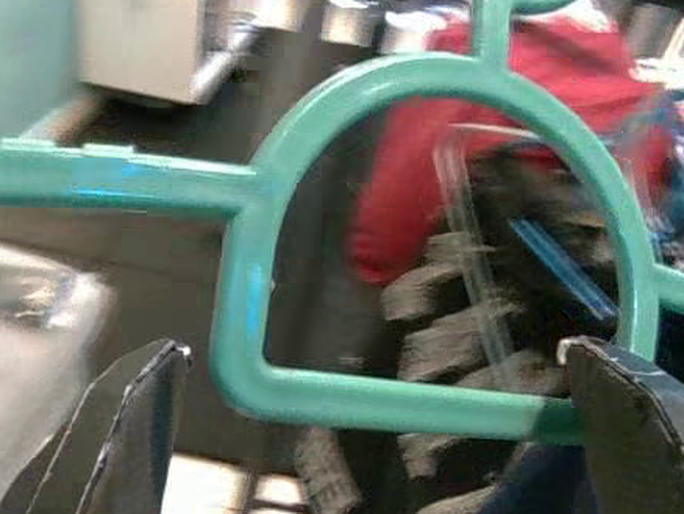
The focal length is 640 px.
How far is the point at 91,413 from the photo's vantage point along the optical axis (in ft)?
0.258

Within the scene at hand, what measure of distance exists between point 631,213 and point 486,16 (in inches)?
1.99

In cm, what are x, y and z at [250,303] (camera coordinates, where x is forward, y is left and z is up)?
(10.5, 1.6, -0.8)

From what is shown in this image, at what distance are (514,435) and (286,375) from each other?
0.160 ft

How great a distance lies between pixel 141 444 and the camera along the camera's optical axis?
8.3 centimetres

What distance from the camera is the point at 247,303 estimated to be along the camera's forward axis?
0.105 m

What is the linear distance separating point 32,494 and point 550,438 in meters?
0.093

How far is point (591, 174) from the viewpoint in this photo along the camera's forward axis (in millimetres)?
132

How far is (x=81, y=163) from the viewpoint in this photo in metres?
0.103

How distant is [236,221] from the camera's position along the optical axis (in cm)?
10.9

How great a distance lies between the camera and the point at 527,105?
0.126 m

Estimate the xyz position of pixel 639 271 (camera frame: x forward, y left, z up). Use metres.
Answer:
(0.137, -0.064, -0.003)

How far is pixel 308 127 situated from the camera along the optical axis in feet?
0.379

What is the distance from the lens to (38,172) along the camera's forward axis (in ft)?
0.309

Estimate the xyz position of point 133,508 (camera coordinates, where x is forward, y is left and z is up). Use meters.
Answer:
(0.079, 0.027, -0.033)
